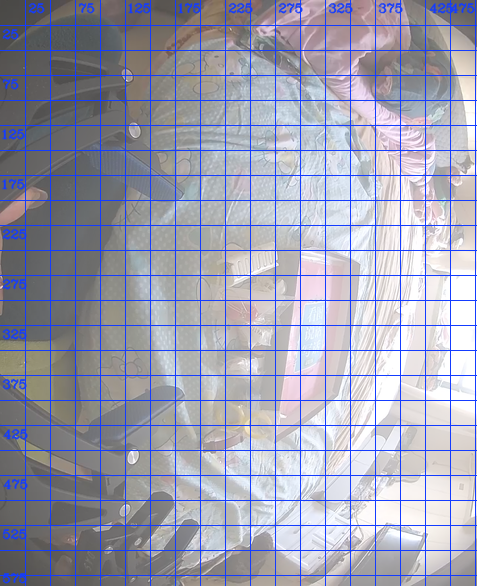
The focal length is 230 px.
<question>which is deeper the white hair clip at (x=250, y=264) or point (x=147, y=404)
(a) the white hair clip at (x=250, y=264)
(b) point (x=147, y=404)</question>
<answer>(a)</answer>
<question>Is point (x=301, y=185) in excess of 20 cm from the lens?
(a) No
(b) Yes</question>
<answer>(b)</answer>
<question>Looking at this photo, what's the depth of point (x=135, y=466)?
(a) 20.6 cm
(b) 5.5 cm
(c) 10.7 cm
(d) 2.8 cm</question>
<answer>(a)</answer>
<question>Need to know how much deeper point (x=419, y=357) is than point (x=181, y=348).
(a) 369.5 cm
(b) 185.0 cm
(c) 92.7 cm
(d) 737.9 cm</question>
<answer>(b)</answer>
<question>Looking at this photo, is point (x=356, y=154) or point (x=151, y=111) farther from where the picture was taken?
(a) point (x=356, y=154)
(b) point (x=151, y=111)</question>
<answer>(a)</answer>
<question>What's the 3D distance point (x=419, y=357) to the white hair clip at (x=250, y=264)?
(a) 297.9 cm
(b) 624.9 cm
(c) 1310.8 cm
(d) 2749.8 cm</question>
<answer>(a)</answer>
